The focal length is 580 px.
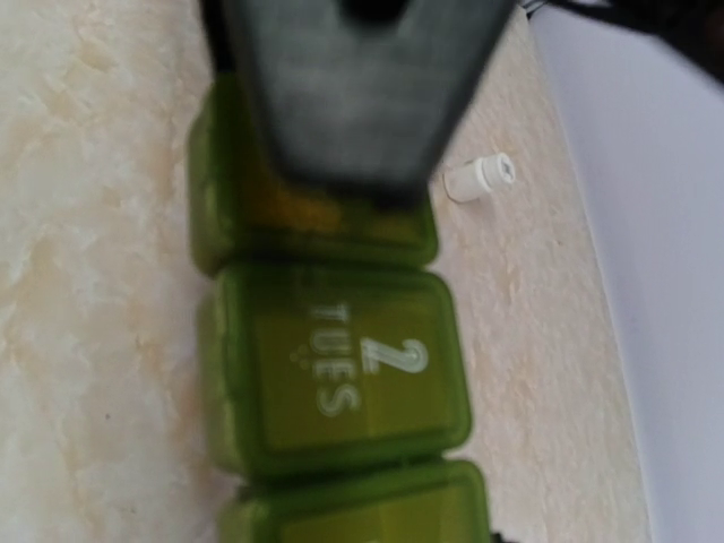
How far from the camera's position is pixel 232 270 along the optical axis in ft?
0.230

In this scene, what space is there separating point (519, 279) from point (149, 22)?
0.353 meters

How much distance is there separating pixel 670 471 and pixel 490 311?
0.330 metres

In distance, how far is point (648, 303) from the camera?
62.1 centimetres

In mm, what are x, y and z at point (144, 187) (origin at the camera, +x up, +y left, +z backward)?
(41, 101, -265)

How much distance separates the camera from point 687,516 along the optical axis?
0.544m

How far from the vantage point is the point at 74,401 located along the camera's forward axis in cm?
21.2

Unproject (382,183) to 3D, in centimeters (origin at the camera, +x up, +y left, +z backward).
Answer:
(0.8, -0.3, -5.4)

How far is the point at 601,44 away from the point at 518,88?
0.608 feet

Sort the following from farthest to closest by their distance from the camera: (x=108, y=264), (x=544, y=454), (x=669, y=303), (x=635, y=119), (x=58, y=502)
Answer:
1. (x=635, y=119)
2. (x=669, y=303)
3. (x=544, y=454)
4. (x=108, y=264)
5. (x=58, y=502)

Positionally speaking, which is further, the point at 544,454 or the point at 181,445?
the point at 544,454

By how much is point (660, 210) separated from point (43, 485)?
660 millimetres

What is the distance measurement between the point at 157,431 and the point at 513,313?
315mm

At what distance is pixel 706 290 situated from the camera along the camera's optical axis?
0.574 metres

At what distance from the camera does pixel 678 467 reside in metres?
0.563

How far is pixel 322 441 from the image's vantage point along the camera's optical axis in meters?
0.069

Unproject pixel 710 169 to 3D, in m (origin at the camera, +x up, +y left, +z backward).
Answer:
(0.117, -0.403, -0.589)

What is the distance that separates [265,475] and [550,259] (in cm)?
52.4

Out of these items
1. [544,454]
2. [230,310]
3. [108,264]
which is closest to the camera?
[230,310]

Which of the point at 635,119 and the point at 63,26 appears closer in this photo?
the point at 63,26

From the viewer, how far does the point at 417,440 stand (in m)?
0.079

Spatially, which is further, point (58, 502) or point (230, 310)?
point (58, 502)

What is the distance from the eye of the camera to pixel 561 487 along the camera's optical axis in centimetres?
43.6
